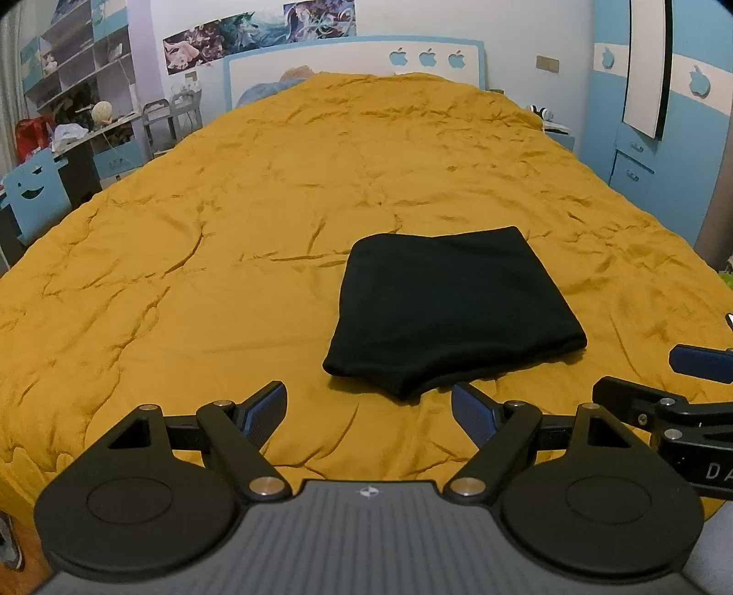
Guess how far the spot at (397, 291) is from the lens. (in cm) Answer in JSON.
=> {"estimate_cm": 33.7}
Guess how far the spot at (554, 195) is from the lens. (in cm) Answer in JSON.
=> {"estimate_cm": 59.9}
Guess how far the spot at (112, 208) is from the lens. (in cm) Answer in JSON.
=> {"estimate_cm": 63.2}
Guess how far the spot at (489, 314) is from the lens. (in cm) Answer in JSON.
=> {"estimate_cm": 29.9}
